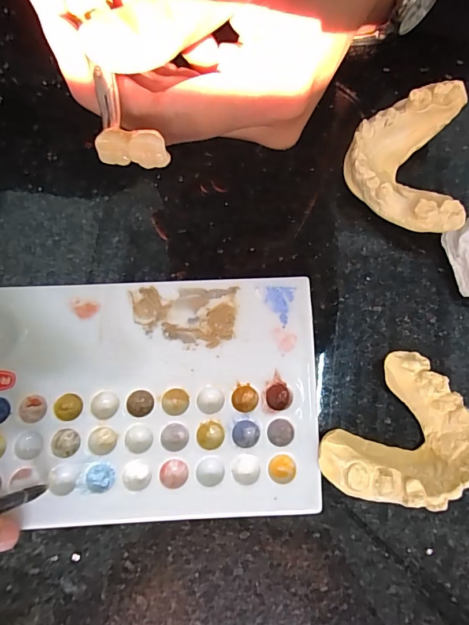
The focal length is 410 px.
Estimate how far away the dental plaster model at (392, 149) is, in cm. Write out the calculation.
Edges: (428, 84), (428, 233)
Actual size ≈ 6.9 cm
Apparent size = 233 - 84 = 149 px
Depth = focal length * actual size / apparent size = 410 * 6.9 / 149 = 19.0 cm
